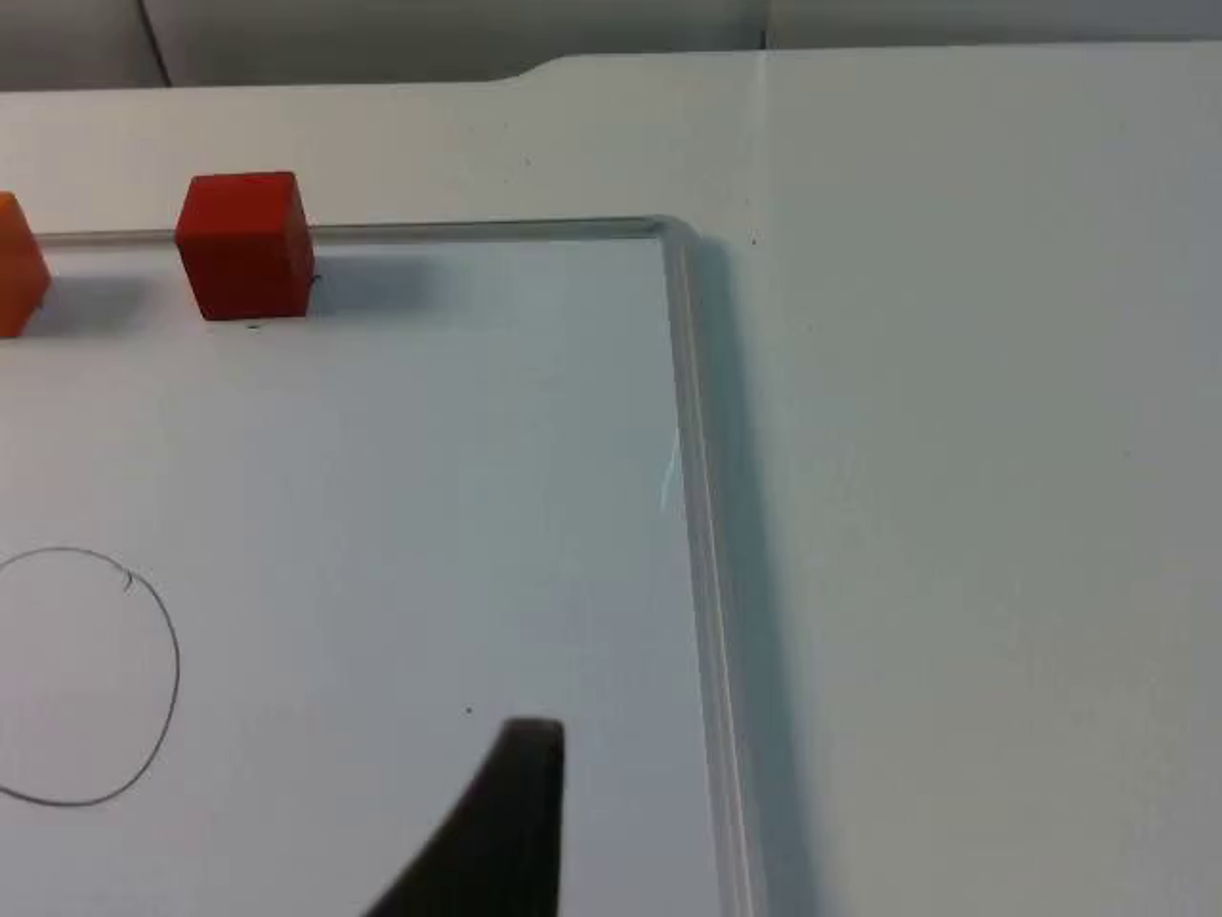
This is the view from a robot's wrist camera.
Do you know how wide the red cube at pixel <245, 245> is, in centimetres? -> 6.3 centimetres
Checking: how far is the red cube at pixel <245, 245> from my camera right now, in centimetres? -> 53.1 centimetres
